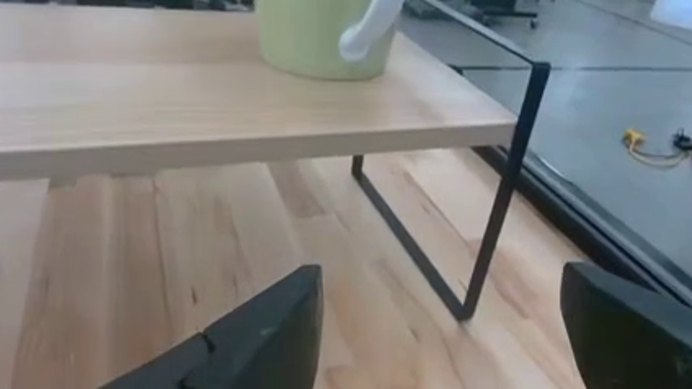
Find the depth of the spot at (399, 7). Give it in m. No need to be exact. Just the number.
0.25
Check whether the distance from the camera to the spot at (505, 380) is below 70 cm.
yes
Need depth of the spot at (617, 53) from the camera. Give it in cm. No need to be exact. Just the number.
420
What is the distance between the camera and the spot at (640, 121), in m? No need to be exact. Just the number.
3.03
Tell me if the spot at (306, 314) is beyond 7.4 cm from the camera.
yes
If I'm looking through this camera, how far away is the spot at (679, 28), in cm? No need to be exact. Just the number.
500
